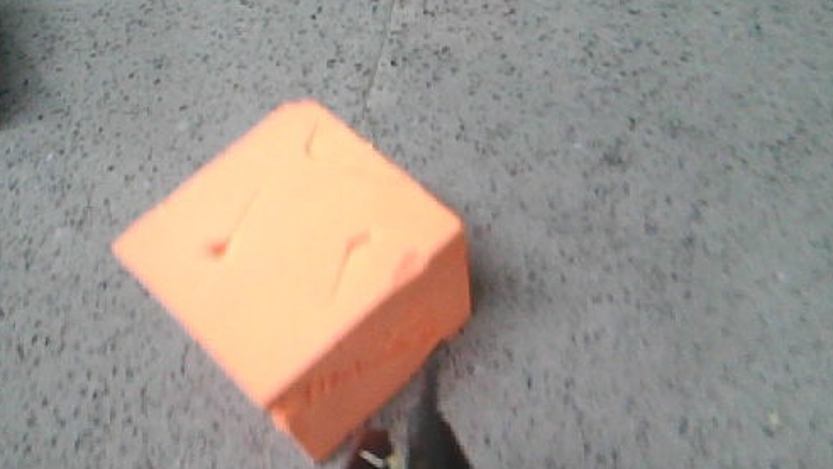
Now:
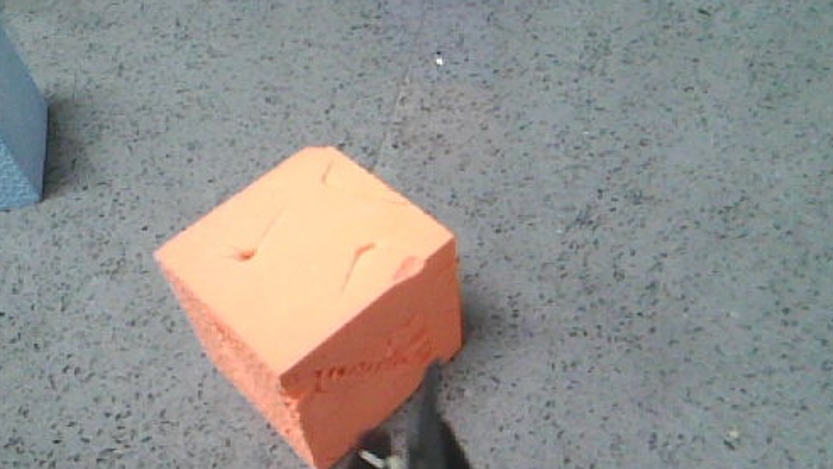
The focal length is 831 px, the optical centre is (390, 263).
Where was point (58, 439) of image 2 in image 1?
[32, 420]
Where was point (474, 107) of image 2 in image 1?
[486, 10]
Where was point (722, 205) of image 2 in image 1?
[774, 139]
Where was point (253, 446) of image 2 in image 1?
[243, 429]
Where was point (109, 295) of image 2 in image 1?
[76, 251]
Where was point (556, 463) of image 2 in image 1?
[575, 451]
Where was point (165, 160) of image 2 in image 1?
[128, 80]
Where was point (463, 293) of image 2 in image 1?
[472, 252]
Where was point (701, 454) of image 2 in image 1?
[737, 442]
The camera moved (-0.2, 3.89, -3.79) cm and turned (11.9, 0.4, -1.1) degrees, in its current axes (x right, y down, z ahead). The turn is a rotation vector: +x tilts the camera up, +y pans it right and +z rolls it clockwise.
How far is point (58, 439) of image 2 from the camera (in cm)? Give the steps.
Same point in image 1: (32, 420)
Lens distortion: small
With the camera's turn undone = (32, 420) rotated by (-11.9, -0.4, 1.1) degrees = (-3, 602)
Disparity in y = 602 - 439 = 163 px
Pixels from centre = 602 - 263 = 339 px
Depth = (focal length * move down - pixels from centre * move ahead) / disparity = (831 * 3.89 - 339 * (-3.79)) / 163 = (3232.59 - (-1284.81)) / 163 = 4517.4 / 163 = 27.7 cm
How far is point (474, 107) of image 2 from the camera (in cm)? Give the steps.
Same point in image 1: (486, 10)
Lens distortion: small
With the camera's turn undone = (486, 10) rotated by (-11.9, -0.4, 1.1) degrees = (479, 192)
Disparity in y = 192 - 107 = 85 px
Pixels from centre = 192 - 263 = -71 px
Depth = (focal length * move down - pixels from centre * move ahead) / disparity = (831 * 3.89 - (-71) * (-3.79)) / 85 = (3232.59 - 269.09) / 85 = 2963.5 / 85 = 34.9 cm
